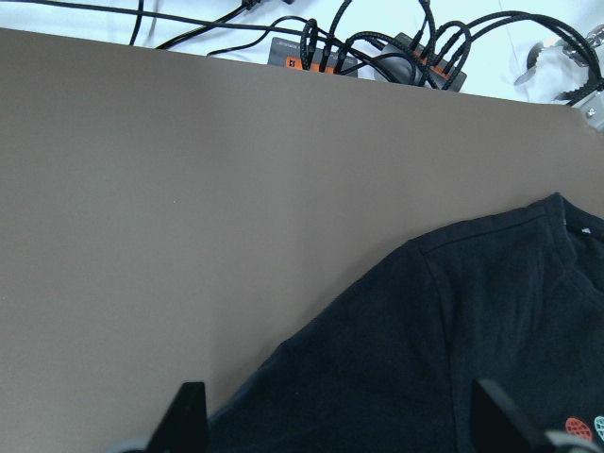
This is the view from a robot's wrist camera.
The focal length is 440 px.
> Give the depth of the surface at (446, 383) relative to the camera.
28.8 cm
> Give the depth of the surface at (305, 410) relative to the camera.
26.0 cm
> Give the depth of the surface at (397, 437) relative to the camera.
26.6 cm
